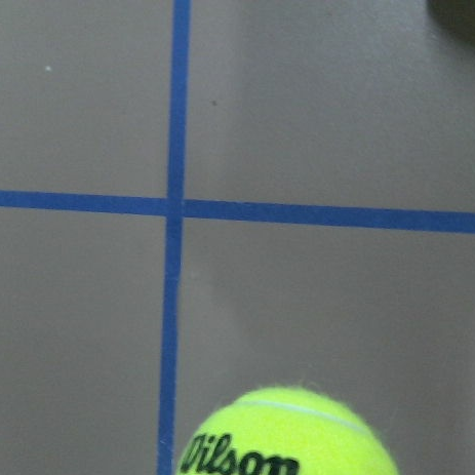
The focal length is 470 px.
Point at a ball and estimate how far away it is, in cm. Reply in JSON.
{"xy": [281, 438], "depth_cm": 11.8}
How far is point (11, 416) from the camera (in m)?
0.307
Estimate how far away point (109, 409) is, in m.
0.291
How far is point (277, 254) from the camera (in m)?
0.262
